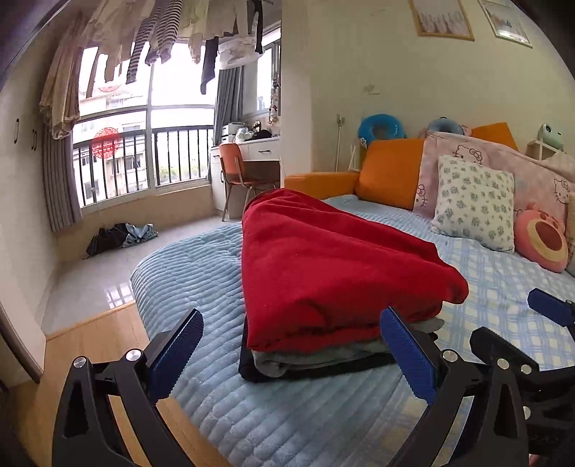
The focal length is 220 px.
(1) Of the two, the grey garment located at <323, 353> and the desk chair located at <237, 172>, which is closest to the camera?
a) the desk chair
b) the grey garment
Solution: b) the grey garment
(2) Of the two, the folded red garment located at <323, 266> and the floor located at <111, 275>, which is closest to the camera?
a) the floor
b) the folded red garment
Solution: b) the folded red garment
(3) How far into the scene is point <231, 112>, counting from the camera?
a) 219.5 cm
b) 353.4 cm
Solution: a) 219.5 cm
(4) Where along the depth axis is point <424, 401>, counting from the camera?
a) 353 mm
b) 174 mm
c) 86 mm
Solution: b) 174 mm
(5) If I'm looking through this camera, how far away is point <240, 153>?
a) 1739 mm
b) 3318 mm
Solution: a) 1739 mm
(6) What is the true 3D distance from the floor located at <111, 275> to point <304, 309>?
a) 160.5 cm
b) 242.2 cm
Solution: a) 160.5 cm
